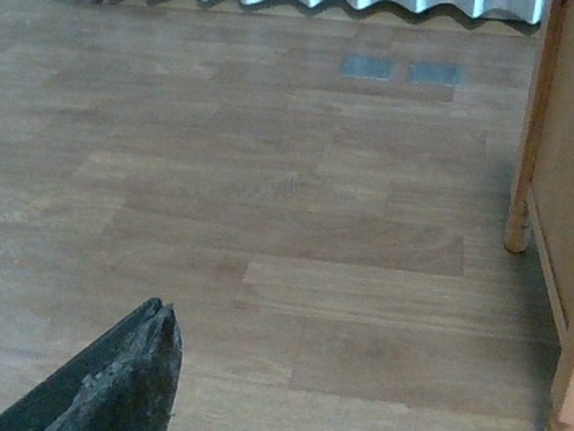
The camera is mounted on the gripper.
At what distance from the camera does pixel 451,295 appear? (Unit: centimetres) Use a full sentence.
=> Pixel 451,295 lies at roughly 88.8 centimetres from the camera.
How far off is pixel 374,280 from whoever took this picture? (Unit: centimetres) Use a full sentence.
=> Pixel 374,280 has a depth from the camera of 92.4 centimetres.
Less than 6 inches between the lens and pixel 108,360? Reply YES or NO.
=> YES
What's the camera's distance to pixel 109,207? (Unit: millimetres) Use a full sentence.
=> From the viewpoint of this photo, pixel 109,207 is 1114 millimetres away.
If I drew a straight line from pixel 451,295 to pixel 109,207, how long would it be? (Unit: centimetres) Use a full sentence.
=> The real-world distance between pixel 451,295 and pixel 109,207 is approximately 57.8 centimetres.
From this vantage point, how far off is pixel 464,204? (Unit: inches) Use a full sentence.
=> Looking through the camera, pixel 464,204 is about 42.2 inches away.
